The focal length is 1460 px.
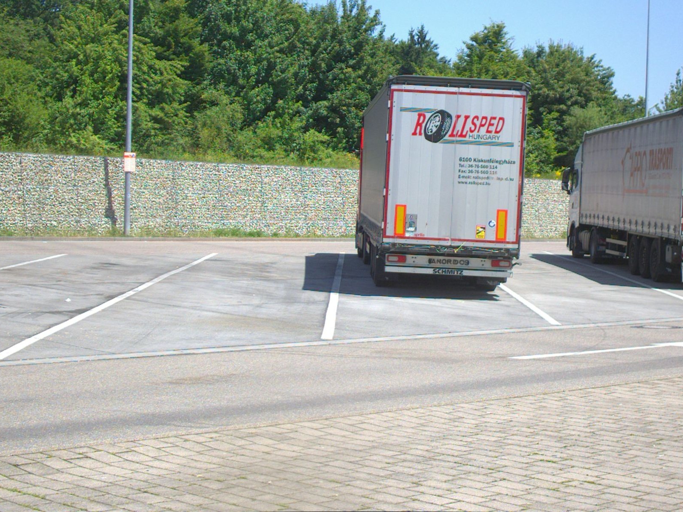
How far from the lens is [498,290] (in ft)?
95.6

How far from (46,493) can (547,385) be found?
23.3 feet

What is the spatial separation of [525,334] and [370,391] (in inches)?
315

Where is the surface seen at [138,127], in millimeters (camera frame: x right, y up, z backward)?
(-7183, 4511, -51892)

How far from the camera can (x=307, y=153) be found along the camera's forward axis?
57470 mm

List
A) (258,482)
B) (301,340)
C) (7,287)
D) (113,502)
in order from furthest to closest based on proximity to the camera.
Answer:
(7,287) → (301,340) → (258,482) → (113,502)

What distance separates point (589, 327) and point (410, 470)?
14.4 metres

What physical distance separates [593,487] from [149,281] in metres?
20.5

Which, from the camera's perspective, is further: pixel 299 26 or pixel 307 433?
pixel 299 26

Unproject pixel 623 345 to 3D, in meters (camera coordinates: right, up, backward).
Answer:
(3.59, -1.13, -18.57)

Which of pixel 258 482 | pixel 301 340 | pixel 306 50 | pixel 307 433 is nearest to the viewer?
pixel 258 482

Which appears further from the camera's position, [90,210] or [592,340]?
[90,210]

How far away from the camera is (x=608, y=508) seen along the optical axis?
733 centimetres

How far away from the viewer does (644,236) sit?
37970 mm

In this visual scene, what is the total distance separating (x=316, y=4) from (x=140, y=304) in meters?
39.9

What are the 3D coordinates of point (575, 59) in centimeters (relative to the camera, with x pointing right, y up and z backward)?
(1162, 967, -7238)

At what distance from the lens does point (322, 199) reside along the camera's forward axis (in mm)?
54744

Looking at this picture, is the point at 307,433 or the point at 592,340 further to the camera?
the point at 592,340

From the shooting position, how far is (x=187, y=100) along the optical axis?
175 feet

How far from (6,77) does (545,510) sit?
148 ft

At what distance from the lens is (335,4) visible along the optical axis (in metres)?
62.0

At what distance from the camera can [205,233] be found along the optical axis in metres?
49.0

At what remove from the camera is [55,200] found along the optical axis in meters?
46.7
